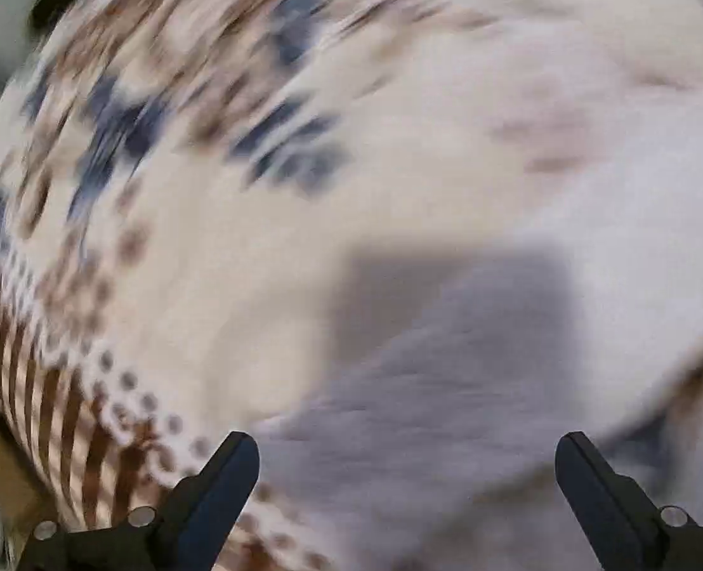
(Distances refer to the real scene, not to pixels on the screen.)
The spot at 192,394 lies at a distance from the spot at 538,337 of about 17cm.
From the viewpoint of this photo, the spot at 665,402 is 14cm away.
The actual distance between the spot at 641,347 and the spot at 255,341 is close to 19cm.
